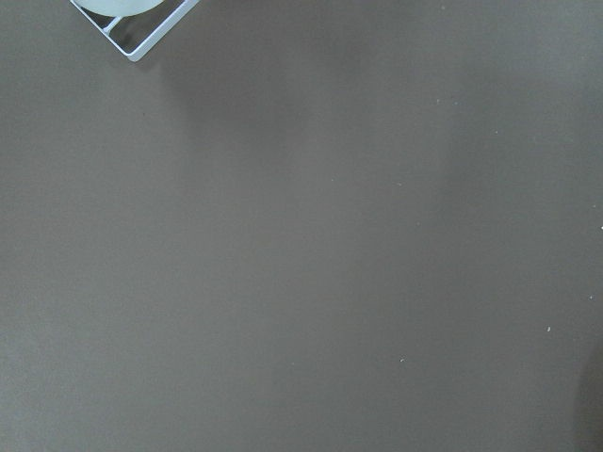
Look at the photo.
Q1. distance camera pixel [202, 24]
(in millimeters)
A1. 333 millimeters from the camera.

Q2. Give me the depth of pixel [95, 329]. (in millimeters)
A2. It's about 341 millimeters away.

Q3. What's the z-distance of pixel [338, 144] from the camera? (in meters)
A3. It's roughly 0.347 meters from the lens.

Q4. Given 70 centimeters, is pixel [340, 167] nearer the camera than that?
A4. yes

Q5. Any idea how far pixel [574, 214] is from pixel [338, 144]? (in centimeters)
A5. Straight line: 20.8 centimeters.

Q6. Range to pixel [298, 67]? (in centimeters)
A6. 34.1 centimeters from the camera.

